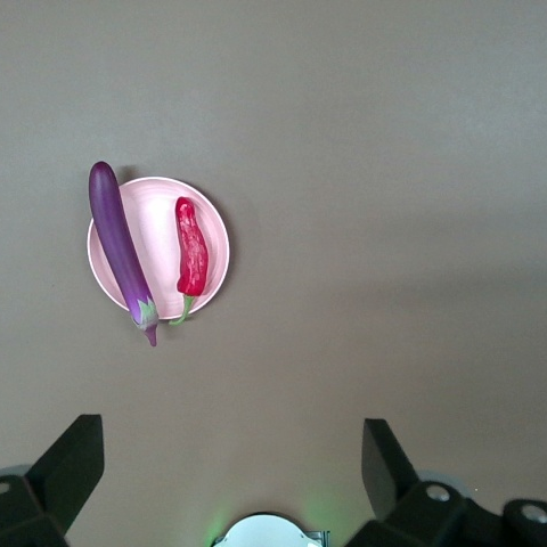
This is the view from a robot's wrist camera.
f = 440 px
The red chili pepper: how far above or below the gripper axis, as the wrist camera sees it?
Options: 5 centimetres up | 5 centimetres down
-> 5 centimetres up
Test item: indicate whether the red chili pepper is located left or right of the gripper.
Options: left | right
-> left
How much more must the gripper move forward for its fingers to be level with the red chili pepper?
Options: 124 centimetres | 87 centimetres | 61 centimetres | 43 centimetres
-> 43 centimetres
